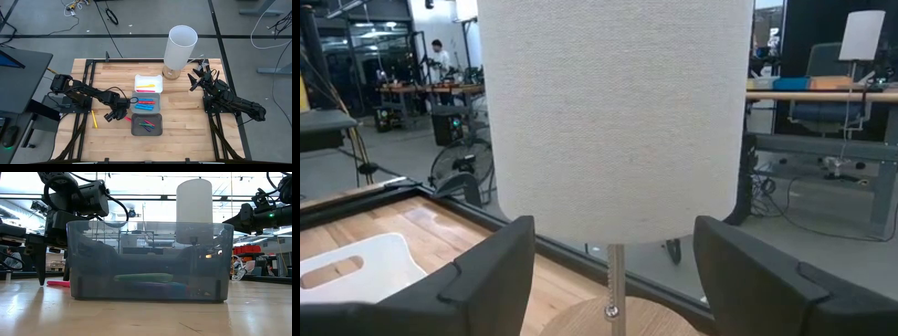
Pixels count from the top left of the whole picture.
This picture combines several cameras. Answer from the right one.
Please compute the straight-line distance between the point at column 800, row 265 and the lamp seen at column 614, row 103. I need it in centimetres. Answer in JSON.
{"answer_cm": 12.1}
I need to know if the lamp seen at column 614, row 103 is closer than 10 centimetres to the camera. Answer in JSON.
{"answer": false}
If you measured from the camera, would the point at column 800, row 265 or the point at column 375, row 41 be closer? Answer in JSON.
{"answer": "point at column 800, row 265"}
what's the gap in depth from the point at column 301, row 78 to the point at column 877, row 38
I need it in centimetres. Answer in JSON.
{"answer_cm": 82.5}
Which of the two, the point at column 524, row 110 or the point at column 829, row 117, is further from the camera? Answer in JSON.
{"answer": "point at column 829, row 117"}
